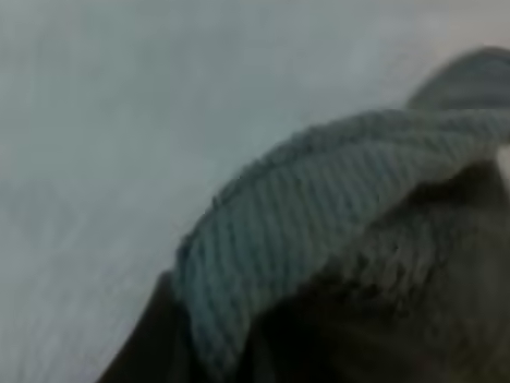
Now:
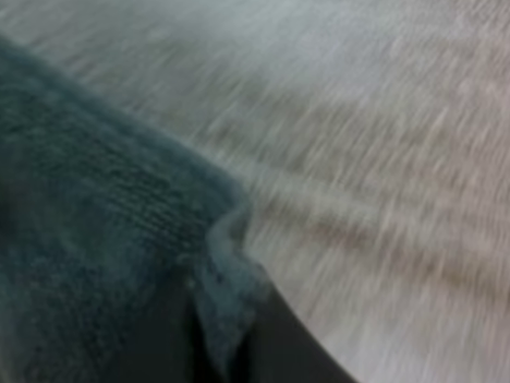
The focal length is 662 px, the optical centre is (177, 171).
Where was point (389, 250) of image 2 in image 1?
out of view
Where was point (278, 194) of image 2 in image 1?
out of view
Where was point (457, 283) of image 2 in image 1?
out of view
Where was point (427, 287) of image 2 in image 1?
out of view
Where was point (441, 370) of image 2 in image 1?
out of view
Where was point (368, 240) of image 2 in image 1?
out of view
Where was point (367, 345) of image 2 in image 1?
out of view
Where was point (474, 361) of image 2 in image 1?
out of view
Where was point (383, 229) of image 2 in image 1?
out of view
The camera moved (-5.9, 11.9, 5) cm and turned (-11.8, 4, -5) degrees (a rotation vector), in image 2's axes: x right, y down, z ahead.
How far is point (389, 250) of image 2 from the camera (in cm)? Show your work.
Same point in image 1: out of view, so can't triangulate
Depth by eye ≈ 28.2 cm
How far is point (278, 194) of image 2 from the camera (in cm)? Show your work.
Same point in image 1: out of view, so can't triangulate
Depth by eye ≈ 29.3 cm
